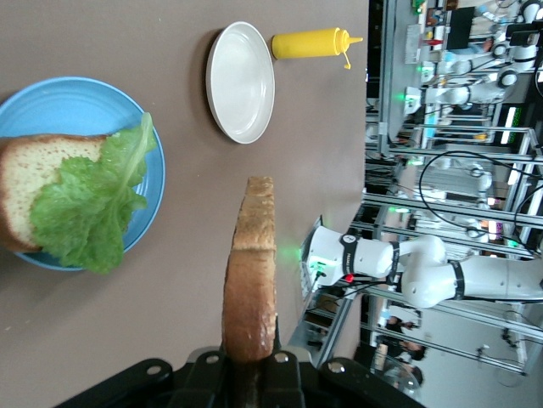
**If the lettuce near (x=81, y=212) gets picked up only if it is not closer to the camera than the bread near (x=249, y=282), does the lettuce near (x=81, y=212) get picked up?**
yes

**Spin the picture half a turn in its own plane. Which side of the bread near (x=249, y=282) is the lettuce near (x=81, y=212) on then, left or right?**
right

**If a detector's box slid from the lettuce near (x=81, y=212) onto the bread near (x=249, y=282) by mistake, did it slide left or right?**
right

